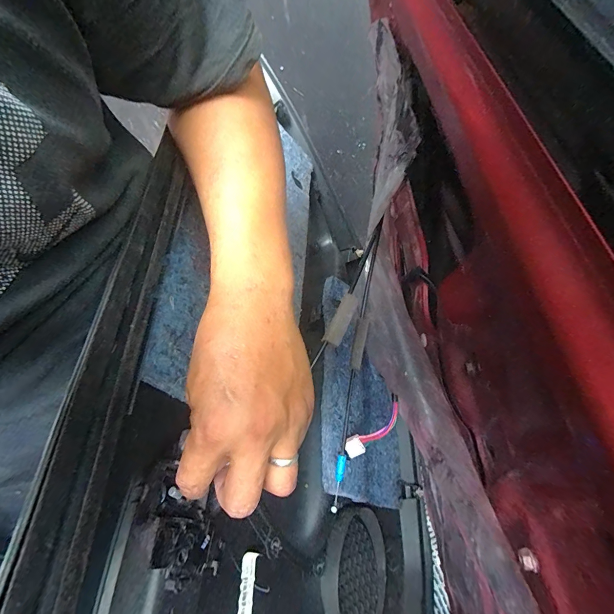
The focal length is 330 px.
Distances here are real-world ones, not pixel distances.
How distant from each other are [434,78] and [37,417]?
0.359 metres

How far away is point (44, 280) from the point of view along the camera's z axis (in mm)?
200

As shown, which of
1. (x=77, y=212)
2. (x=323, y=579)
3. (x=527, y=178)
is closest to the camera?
(x=527, y=178)

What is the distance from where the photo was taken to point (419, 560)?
0.586 meters

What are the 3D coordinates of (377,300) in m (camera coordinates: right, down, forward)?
(0.070, -0.007, 0.327)

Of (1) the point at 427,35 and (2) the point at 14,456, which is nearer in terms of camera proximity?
(1) the point at 427,35

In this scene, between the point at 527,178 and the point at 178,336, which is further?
the point at 178,336

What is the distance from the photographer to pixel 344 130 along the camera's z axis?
39.25 inches

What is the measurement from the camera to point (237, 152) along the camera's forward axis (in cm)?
25.3

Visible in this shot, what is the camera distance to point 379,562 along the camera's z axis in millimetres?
536

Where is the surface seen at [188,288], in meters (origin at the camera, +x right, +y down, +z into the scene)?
(-0.114, -0.018, 0.316)

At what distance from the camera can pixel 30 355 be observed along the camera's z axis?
0.214 m

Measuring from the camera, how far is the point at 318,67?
889 mm

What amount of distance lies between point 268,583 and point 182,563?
0.607ft

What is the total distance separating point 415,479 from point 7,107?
77.1cm

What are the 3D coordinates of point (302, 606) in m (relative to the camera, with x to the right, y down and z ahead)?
(-0.005, 0.351, 0.385)

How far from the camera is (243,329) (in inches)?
8.37

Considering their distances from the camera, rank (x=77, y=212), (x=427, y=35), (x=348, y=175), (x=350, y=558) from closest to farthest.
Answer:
(x=77, y=212), (x=427, y=35), (x=350, y=558), (x=348, y=175)

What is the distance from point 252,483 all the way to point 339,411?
11.71 inches

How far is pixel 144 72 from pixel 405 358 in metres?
0.290

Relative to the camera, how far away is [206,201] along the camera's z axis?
0.843 feet

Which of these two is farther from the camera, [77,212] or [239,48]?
[239,48]

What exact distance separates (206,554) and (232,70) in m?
0.352
